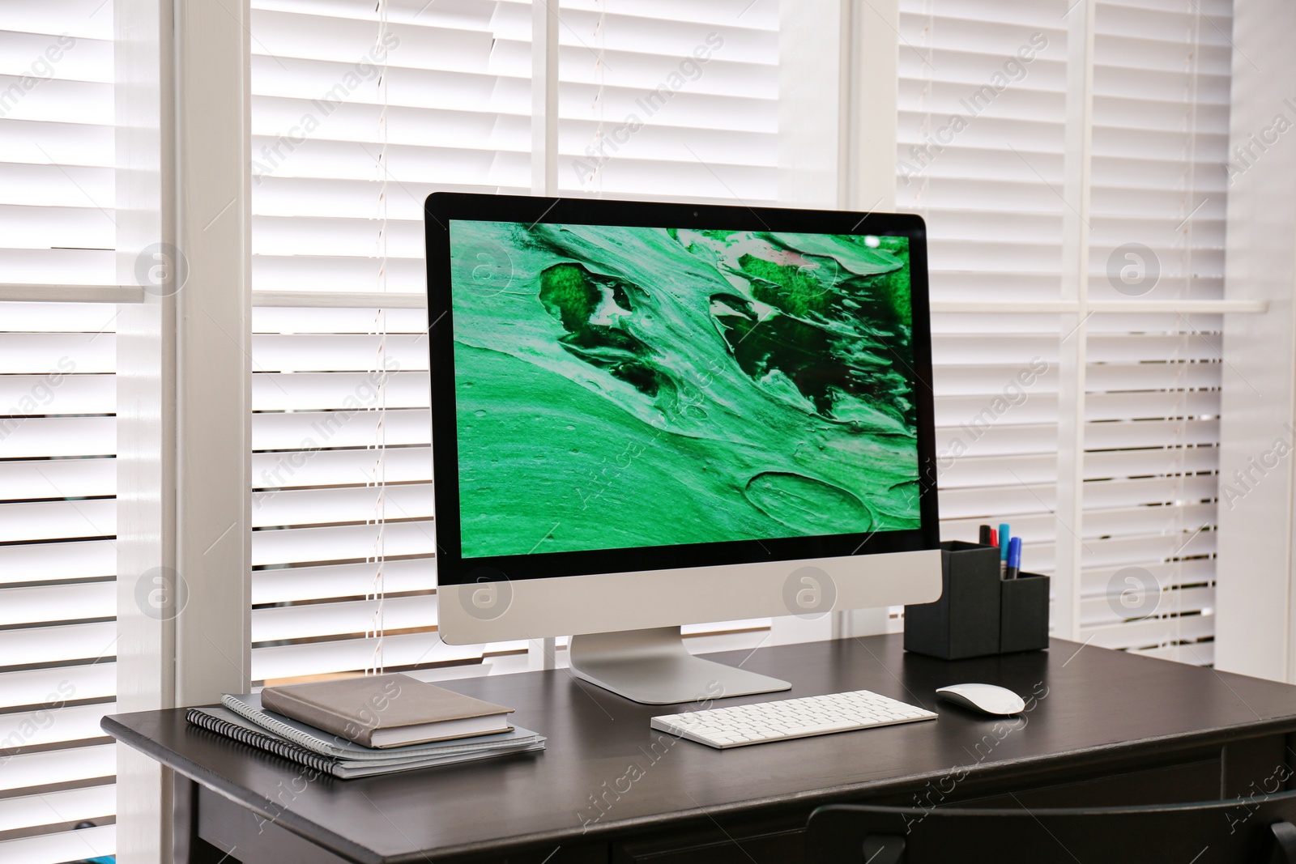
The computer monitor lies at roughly 6.8 feet from the camera.
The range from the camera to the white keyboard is 6.4 feet.
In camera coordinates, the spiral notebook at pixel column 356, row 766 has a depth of 5.7 feet.
